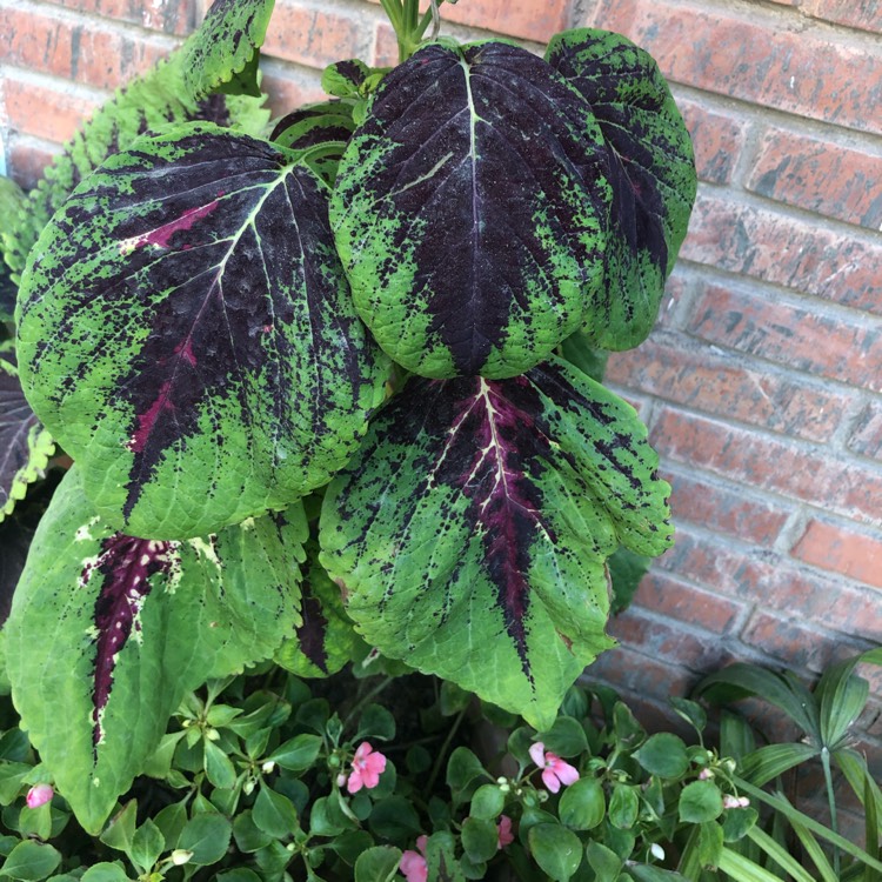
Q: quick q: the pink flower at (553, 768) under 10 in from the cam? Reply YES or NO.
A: NO
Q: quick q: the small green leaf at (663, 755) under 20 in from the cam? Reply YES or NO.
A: NO
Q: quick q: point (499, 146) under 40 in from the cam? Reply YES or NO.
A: YES
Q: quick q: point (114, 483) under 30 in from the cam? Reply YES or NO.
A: YES
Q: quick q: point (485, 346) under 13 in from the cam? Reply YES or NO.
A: NO
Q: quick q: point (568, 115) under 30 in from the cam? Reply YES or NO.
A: YES
